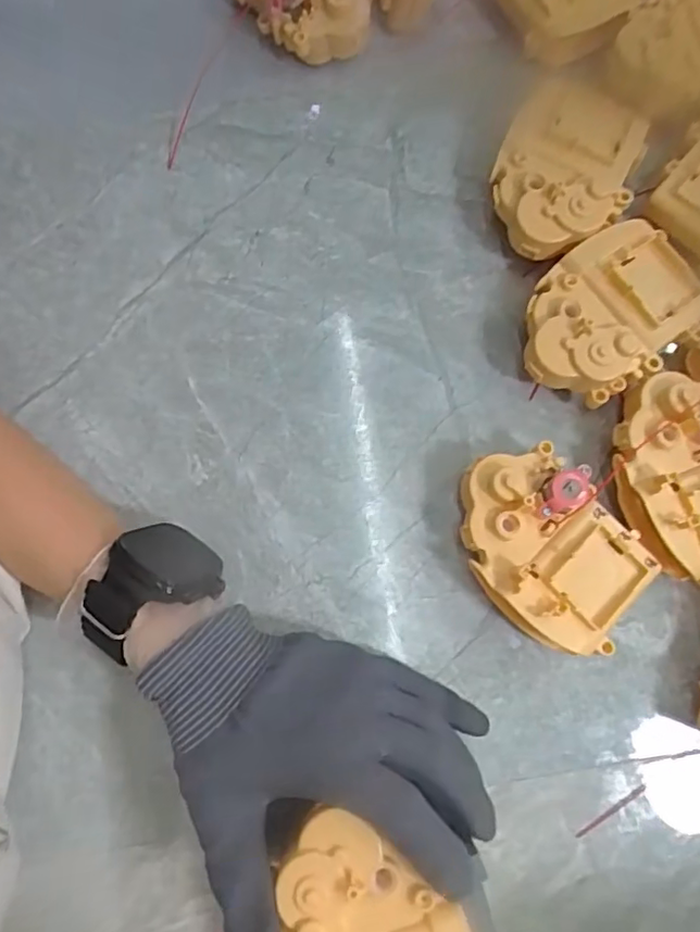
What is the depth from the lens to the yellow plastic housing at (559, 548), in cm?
30.9
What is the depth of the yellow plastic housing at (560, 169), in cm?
35.5
